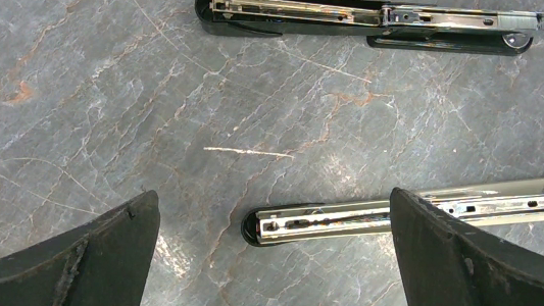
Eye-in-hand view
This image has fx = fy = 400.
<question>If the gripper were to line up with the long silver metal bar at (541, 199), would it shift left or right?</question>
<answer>right</answer>
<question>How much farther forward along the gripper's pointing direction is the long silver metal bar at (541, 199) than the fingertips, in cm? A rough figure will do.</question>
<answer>9</answer>
